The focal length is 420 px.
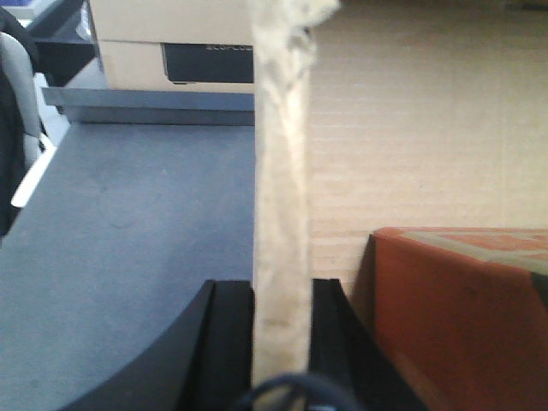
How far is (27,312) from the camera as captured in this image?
54.0 cm

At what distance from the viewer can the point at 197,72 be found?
2.706 ft

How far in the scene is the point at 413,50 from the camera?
0.252 m

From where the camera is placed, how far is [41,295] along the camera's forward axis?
0.561 m

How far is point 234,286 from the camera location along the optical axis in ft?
0.335

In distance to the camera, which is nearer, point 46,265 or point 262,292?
point 262,292

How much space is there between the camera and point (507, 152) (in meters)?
0.267

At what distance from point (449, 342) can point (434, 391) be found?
0.093 ft

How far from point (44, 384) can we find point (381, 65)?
0.479 metres

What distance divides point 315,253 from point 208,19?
25.50 inches

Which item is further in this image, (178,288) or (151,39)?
(151,39)

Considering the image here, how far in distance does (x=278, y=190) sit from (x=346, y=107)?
18.5 centimetres

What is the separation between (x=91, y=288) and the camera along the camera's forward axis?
0.574 m

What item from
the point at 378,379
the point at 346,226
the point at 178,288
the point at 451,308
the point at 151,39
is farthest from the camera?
the point at 151,39

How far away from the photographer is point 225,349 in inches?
3.27

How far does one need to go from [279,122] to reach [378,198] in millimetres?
191

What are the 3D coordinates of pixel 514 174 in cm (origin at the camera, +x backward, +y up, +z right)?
(-26.7, 0.8, 15.7)

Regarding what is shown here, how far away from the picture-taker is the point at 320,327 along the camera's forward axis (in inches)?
3.33

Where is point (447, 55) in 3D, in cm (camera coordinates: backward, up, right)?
(-25.6, 7.9, 11.1)

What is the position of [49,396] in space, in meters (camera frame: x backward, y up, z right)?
(-0.462, -0.228, -0.231)

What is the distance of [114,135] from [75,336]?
43.8 cm

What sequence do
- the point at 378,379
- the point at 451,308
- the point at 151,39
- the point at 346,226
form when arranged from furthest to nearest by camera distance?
the point at 151,39
the point at 346,226
the point at 451,308
the point at 378,379

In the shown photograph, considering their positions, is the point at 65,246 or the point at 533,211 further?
the point at 65,246
